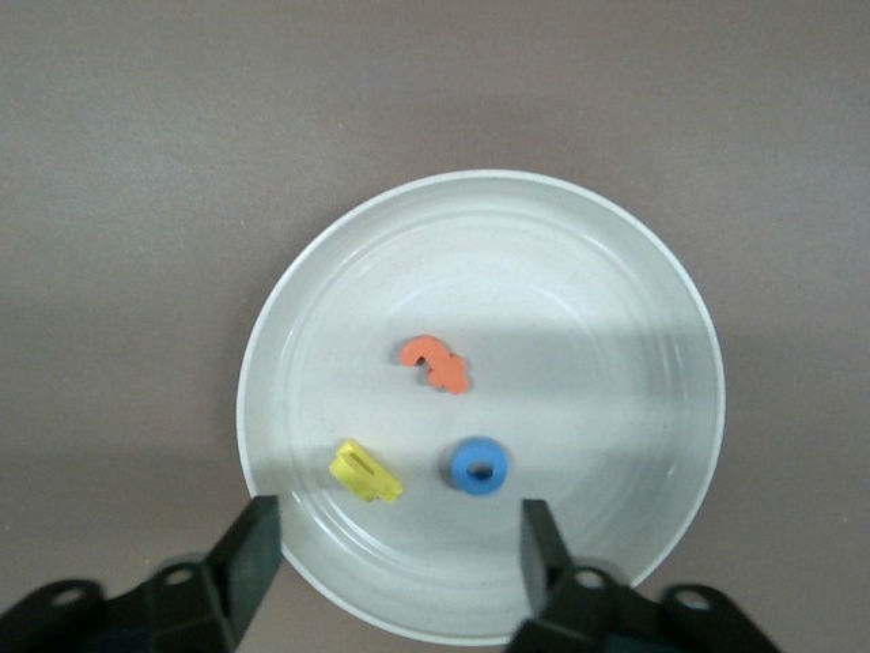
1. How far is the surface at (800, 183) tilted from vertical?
90 degrees
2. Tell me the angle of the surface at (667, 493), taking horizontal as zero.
10 degrees
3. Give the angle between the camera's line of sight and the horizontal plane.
82 degrees
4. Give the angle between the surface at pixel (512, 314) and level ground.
19 degrees
